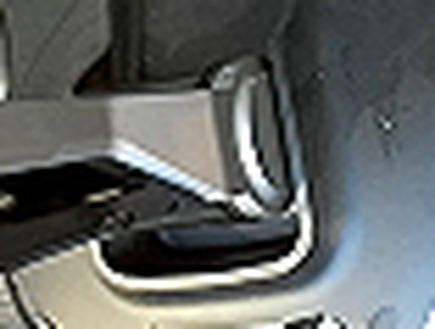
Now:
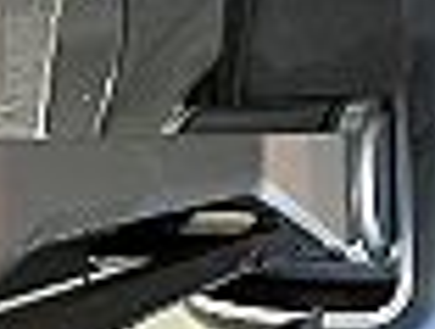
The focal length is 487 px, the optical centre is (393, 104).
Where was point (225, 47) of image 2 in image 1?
[114, 32]
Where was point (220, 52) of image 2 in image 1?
[108, 39]
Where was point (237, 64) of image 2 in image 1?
[130, 47]
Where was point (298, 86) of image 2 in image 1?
[193, 60]
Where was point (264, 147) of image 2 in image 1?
[115, 109]
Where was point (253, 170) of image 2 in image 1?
[107, 131]
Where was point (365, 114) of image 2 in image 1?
[239, 72]
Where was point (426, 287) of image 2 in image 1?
[327, 228]
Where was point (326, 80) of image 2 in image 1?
[218, 51]
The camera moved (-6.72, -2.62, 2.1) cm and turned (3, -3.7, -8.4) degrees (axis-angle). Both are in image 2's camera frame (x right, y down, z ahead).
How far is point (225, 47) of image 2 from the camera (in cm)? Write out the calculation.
In image 1: (114, 32)
Lens distortion: small
With the camera's turn undone = (114, 32) rotated by (-3, 3.7, 8.4) degrees = (167, 24)
Disparity in x = 167 − 225 = -58 px
Pixels from centre = 167 − 393 = -226 px
Depth = (focal length × move right − pixels from centre × move ahead) / disparity = (487 × (-6.72) − (-226) × 2.1) / (-58) = (-3272.64 − (-474.6)) / (-58) = -2798.04 / (-58) = 48.2 cm
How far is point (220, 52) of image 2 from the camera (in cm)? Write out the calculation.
In image 1: (108, 39)
Lens distortion: small
With the camera's turn undone = (108, 39) rotated by (-3, 3.7, 8.4) degrees = (161, 30)
Disparity in x = 161 − 220 = -59 px
Pixels from centre = 161 − 393 = -232 px
Depth = (focal length × move right − pixels from centre × move ahead) / disparity = (487 × (-6.72) − (-232) × 2.1) / (-59) = (-3272.64 − (-487.2)) / (-59) = -2785.44 / (-59) = 47.2 cm
